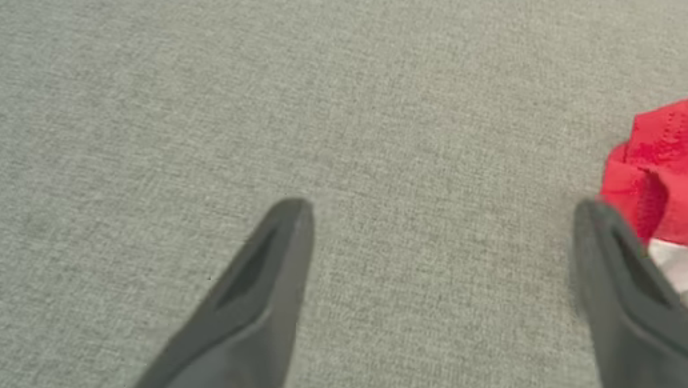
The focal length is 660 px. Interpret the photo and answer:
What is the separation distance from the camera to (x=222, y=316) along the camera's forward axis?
8.4cm

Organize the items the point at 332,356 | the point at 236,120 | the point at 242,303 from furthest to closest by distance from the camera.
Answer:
the point at 236,120 > the point at 332,356 > the point at 242,303

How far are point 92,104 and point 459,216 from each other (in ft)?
0.41

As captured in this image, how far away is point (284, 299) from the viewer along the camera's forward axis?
0.09 m

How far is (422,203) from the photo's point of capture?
0.675 feet

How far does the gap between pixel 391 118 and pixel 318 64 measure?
39 millimetres

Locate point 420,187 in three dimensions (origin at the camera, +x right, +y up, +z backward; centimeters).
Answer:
(2.5, 0.2, -21.1)

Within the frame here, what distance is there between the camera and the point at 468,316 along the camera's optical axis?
0.18 meters

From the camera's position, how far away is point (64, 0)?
0.873 feet

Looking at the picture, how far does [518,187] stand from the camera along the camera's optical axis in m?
0.22

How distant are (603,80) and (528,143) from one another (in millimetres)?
65

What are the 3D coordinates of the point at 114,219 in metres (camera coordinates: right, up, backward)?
(-0.063, -0.007, -0.191)

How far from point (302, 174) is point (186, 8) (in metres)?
0.10

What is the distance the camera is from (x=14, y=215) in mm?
189

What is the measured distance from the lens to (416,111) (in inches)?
9.38

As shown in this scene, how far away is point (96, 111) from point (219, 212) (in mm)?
60

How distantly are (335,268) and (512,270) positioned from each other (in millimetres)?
53

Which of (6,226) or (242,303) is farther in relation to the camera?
(6,226)

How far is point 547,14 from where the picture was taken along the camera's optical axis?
1.019ft

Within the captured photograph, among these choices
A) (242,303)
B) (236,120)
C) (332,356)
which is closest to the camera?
(242,303)

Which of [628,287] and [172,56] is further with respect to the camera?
[172,56]

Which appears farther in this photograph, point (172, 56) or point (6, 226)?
point (172, 56)

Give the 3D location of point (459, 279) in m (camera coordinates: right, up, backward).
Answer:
(0.034, -0.025, -0.187)
